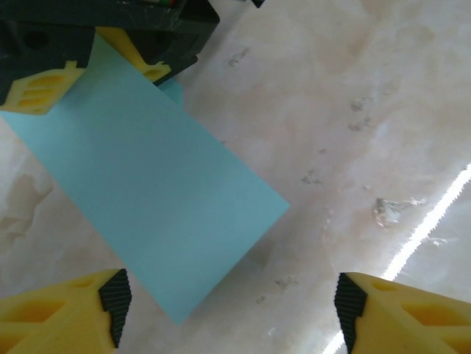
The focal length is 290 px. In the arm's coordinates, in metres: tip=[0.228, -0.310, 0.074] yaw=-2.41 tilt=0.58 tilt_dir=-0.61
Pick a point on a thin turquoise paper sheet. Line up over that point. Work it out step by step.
Thin turquoise paper sheet: at (177, 206)
Where the gripper would land: (249, 255)
Offset right in the picture ≈ -0.025 m
Offset up in the picture ≈ 0.026 m
Picture right, in the arm's axes = (cos(yaw), sin(yaw)) = (cos(-2.41), sin(-2.41)) = (-0.744, -0.668)
Picture up, in the arm's axes = (-sin(yaw), cos(yaw)) = (0.668, -0.744)
Move = offset right × picture right + offset up × picture up = -0.025 × (-0.744, -0.668) + 0.026 × (0.668, -0.744) = (0.036, -0.003) m
New position = tip + move = (0.228, -0.310) + (0.036, -0.003) = (0.264, -0.313) m
Distance to move = √(0.036² + (-0.003)²) = 0.036 m
Lined up to begin with (within 0.02 m)? 0.036 ≥ 0.02, so no
